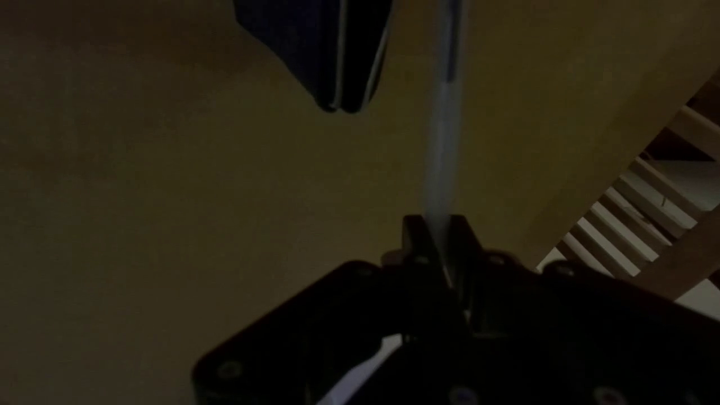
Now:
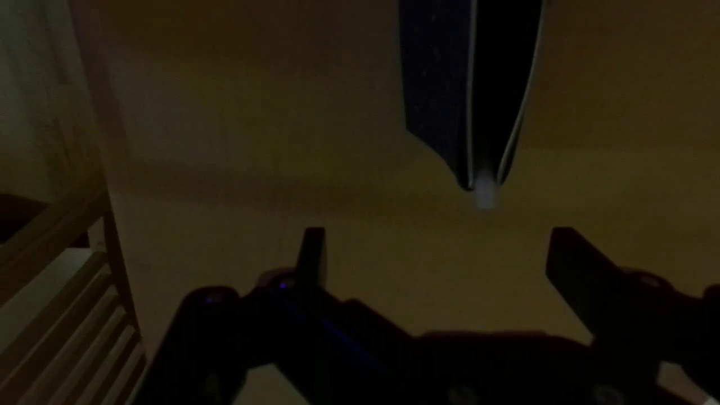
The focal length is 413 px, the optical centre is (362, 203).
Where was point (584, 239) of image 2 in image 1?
on the gripper
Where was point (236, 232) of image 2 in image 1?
out of view
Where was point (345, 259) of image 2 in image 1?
[176, 128]
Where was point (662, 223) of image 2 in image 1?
[534, 88]
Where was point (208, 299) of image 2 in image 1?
on the gripper
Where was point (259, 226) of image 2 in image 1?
[24, 74]
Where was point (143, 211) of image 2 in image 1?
out of view
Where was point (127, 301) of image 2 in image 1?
out of view
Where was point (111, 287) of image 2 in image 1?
out of view
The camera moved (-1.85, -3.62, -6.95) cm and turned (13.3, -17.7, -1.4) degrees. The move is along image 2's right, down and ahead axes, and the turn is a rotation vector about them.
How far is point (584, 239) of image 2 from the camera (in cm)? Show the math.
Match in image 1: it moves with the camera, so can't triangulate
Depth ~ 14.4 cm
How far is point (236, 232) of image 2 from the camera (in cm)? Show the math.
Match in image 1: out of view, so can't triangulate
Depth ~ 36.9 cm
